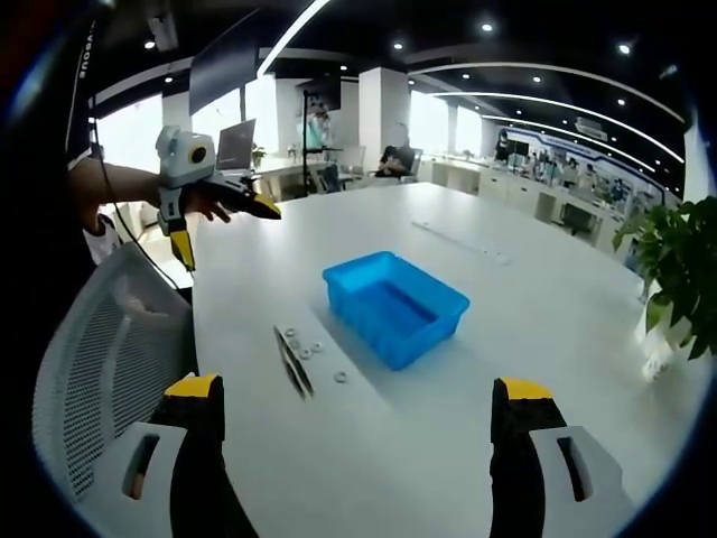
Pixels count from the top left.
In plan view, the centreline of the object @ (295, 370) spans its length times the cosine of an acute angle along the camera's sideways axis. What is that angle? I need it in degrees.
57 degrees
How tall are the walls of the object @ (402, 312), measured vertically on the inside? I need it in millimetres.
50 millimetres
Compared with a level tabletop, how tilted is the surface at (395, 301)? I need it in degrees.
2 degrees
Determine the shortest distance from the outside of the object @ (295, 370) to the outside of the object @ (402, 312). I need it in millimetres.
76 millimetres
